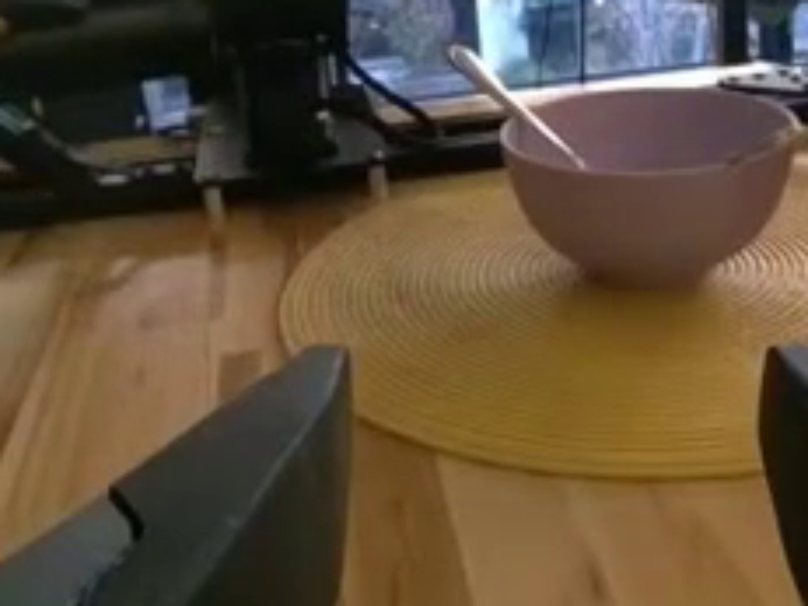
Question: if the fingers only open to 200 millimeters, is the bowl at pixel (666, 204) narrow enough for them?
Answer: yes

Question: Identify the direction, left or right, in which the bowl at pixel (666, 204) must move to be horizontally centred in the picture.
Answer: left

